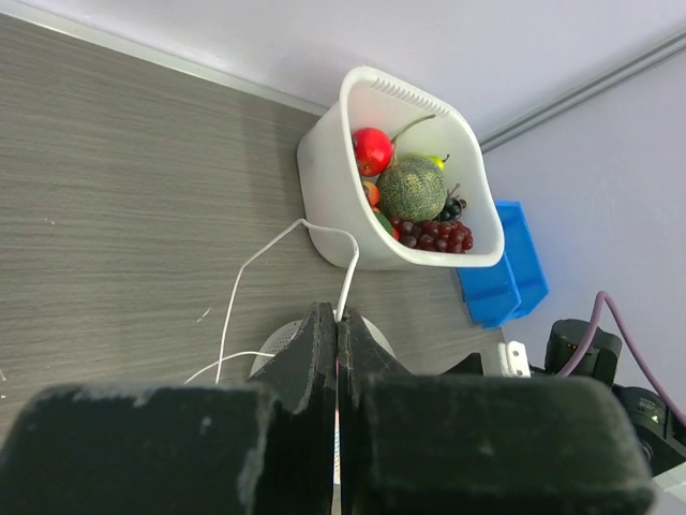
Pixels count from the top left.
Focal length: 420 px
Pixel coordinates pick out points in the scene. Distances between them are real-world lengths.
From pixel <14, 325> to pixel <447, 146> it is 67.2 cm.
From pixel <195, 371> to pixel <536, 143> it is 84.4 cm.
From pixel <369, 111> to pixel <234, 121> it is 21.0 cm.
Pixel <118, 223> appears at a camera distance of 44.7 cm.
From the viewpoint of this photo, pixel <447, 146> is 76.0 cm away.
